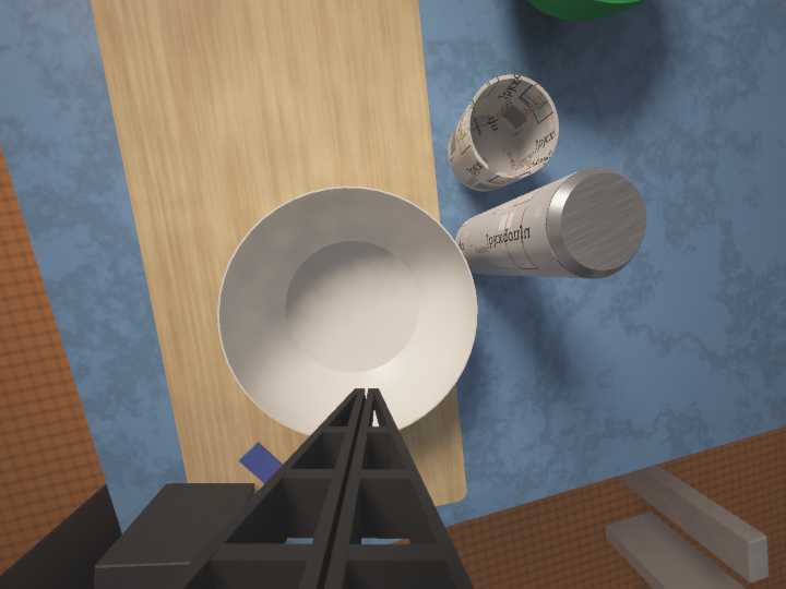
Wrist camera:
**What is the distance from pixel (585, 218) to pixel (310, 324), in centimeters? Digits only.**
20

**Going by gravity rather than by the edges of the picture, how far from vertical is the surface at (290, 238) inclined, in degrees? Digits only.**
38

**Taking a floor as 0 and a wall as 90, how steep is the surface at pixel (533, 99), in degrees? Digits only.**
88

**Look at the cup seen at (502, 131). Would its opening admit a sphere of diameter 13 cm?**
No

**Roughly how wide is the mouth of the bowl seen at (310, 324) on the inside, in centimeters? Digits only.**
17

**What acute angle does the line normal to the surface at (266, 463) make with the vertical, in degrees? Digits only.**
1

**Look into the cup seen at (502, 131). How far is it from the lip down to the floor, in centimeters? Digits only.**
5

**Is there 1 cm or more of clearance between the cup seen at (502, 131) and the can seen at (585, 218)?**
Yes

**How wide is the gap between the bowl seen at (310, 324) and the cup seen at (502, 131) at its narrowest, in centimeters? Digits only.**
6

